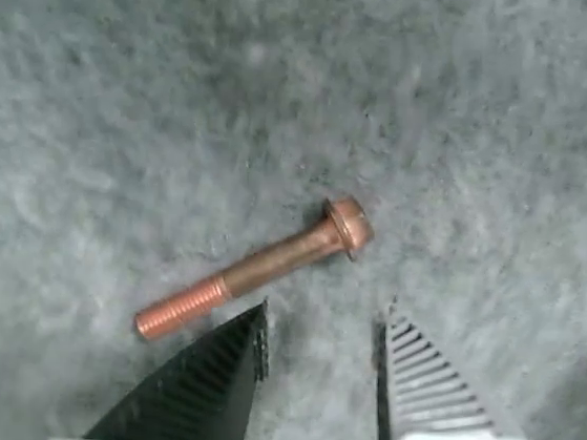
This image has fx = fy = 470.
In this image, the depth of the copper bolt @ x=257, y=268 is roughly 151 millimetres.
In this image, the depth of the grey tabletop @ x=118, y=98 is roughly 124 millimetres.
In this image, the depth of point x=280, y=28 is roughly 126 millimetres.
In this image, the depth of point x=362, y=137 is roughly 144 millimetres.
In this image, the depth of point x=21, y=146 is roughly 124 millimetres.
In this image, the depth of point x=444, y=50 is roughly 139 millimetres.
